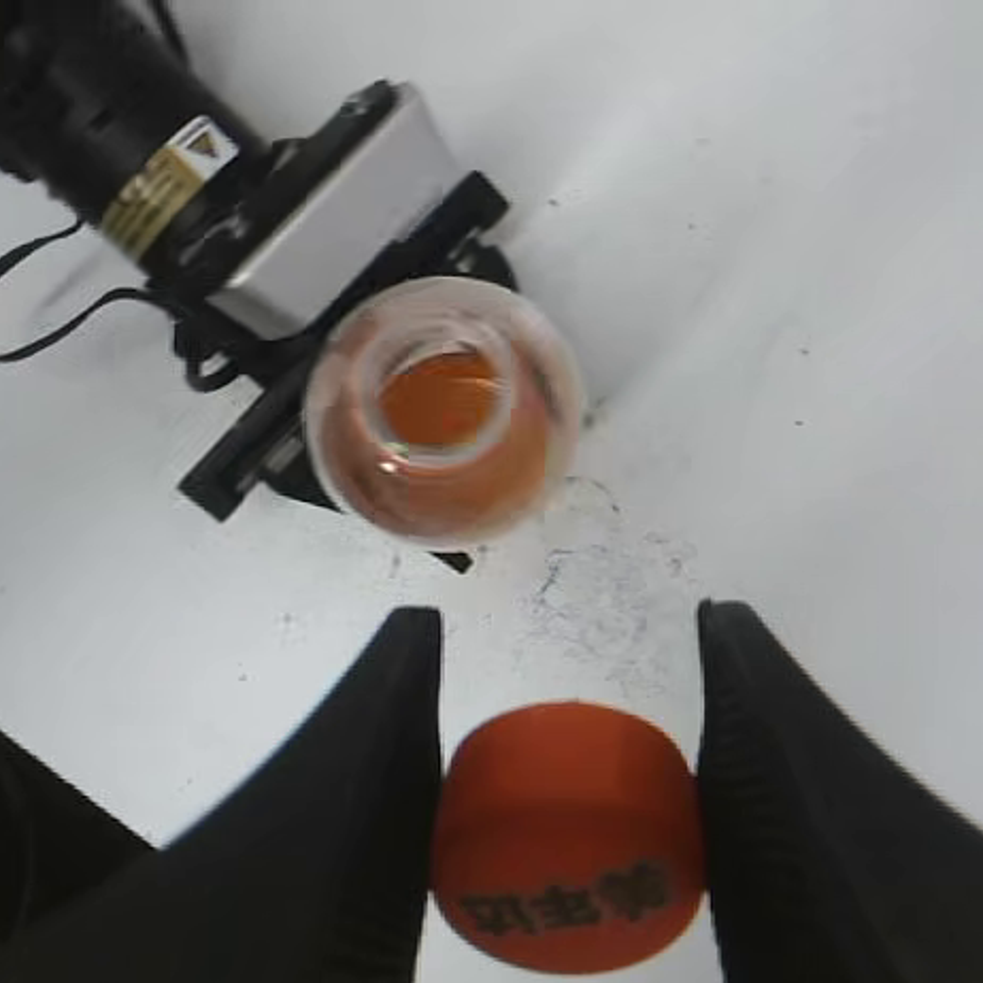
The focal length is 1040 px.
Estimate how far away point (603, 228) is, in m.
0.410
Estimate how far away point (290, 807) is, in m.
0.079
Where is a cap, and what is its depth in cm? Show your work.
Location: (569, 837)
Endpoints: (569, 701), (569, 975)
Size in the image = 975 - 701 = 274 px
Real size ≈ 3.0 cm
Distance from the camera = focal length * real size / size in the image = 1040 * 3.0 / 274 = 11.4 cm
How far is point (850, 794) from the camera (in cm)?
8.0
